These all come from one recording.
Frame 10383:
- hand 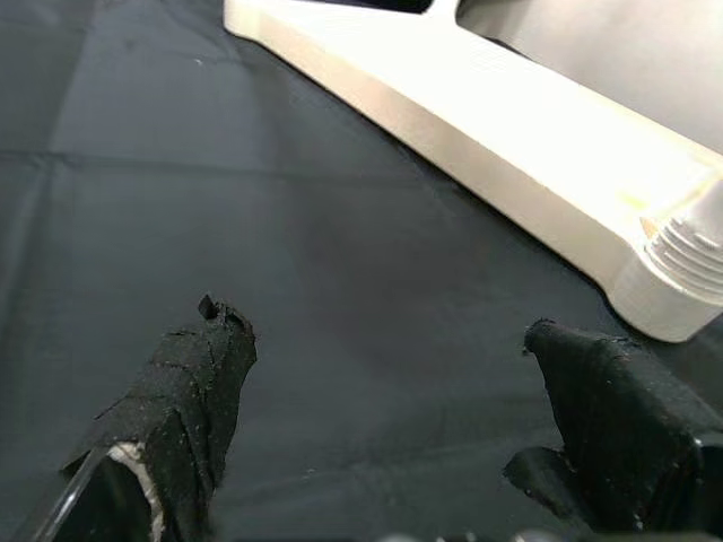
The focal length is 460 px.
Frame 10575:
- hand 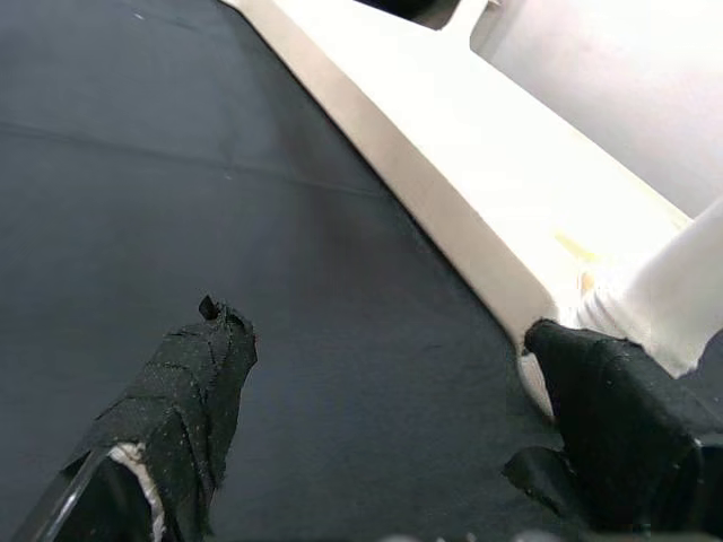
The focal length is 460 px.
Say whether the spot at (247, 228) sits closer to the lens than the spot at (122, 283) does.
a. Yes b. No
b.
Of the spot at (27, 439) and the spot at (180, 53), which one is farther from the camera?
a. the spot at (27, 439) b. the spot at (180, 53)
b.
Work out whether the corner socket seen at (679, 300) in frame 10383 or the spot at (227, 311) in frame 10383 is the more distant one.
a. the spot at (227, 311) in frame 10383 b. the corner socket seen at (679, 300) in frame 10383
b.
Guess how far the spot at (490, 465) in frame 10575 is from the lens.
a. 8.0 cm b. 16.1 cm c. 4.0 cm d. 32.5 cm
b.
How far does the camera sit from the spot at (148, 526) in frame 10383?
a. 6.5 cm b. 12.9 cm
a.
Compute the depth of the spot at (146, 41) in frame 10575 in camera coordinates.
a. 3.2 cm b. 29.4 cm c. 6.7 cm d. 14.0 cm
b.
